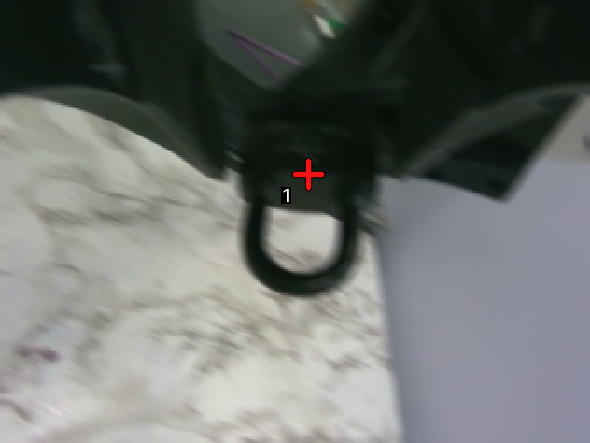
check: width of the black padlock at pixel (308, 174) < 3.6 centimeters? no
